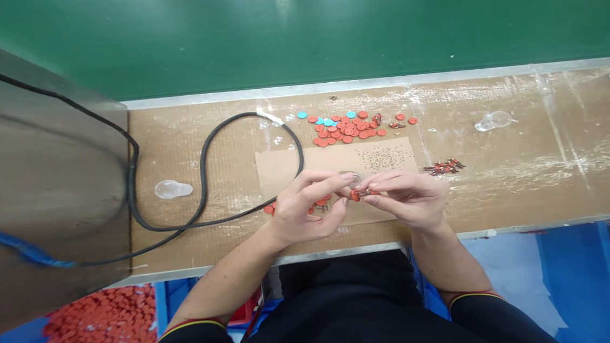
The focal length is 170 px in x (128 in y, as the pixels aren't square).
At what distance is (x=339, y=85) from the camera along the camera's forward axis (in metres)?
0.35

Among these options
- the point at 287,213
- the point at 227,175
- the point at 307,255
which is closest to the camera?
the point at 287,213

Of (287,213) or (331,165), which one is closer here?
(287,213)

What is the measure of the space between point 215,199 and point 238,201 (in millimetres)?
42

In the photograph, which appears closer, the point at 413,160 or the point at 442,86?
the point at 413,160

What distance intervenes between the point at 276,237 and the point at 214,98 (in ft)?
1.17

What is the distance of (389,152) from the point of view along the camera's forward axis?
30.4cm

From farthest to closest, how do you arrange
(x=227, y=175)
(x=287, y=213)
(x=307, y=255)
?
1. (x=227, y=175)
2. (x=307, y=255)
3. (x=287, y=213)

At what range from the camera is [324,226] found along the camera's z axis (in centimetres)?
17.4

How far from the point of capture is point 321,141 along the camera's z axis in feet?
1.04

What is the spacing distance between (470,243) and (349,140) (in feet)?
1.98

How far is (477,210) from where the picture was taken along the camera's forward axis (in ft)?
0.90

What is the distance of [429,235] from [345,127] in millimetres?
262

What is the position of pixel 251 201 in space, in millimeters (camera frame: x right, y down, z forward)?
(-93, 72, 306)

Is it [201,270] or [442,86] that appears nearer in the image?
[201,270]

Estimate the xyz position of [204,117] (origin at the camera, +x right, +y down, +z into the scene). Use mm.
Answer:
(-185, -132, 345)

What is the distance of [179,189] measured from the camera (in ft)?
0.96

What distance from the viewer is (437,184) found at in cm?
16.1

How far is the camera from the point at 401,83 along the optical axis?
337 millimetres

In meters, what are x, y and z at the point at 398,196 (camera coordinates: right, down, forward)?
(0.123, 0.044, 0.210)

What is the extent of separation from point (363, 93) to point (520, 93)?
318mm

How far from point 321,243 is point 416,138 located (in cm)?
31.1

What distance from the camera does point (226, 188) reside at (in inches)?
12.46
